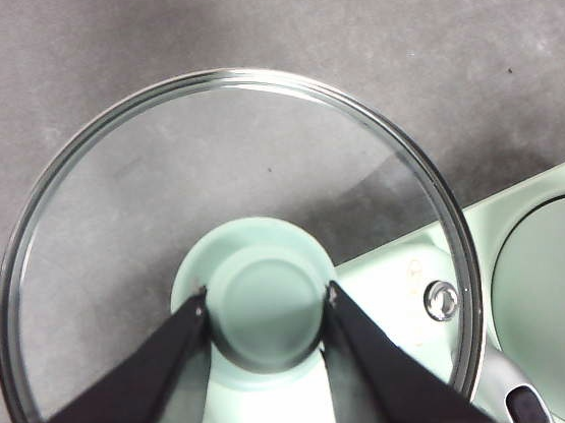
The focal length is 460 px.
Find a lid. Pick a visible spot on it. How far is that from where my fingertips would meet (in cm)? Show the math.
Where the fingertips would meet: at (270, 299), depth ≈ 12.3 cm
Lid: at (272, 152), depth ≈ 36.3 cm
Forward = object depth − fingertip depth = 36.3 − 12.3 = 24.0 cm
Right of the fingertips ≈ 0.3 cm
Down from the fingertips ≈ -5.8 cm
Straight-line distance = √(forward² + right² + down²) = √(24.0² + 0.3² + (-5.8)²) = 24.7 cm
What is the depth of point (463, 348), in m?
0.152
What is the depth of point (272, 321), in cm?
10.7
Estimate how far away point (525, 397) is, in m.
0.221
